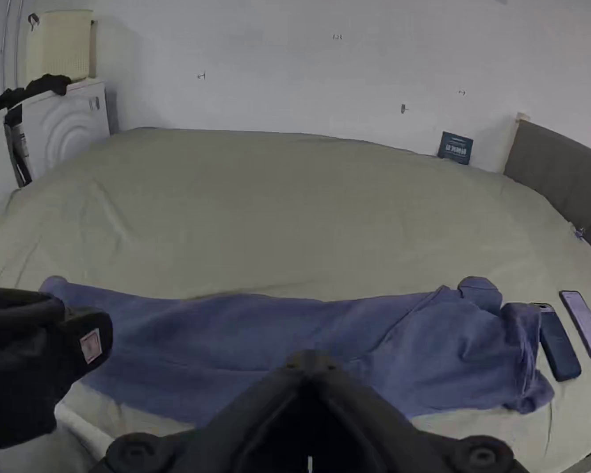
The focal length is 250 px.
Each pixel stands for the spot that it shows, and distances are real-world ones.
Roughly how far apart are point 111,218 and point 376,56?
112.1 centimetres

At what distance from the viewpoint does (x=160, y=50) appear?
0.958 meters

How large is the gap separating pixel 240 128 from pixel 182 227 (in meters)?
0.916

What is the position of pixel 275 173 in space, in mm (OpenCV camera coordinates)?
(-51, -156, 612)

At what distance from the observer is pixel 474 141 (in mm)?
972

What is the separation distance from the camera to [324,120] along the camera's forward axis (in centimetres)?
107.3

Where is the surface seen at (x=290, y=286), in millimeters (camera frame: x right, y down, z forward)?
(-6, 62, 312)

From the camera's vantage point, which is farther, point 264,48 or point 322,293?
point 264,48

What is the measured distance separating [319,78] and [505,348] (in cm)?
114.5

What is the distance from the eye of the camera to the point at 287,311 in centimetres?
25.1

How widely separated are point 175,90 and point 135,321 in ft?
4.216

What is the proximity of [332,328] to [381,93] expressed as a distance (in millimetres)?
1085

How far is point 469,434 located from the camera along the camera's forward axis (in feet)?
0.510

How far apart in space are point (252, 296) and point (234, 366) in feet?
0.281

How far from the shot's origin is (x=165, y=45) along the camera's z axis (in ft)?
3.097

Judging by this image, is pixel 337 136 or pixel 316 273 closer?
pixel 316 273

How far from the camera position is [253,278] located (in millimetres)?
319

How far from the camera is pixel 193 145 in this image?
827mm

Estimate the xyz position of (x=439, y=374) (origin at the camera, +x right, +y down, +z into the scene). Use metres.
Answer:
(0.126, 0.124, 0.177)

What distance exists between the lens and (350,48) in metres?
0.873

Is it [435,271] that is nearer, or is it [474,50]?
[435,271]

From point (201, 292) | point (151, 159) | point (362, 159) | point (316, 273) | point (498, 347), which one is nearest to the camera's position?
point (498, 347)

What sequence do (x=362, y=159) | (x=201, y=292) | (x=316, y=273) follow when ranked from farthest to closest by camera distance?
(x=362, y=159) → (x=316, y=273) → (x=201, y=292)
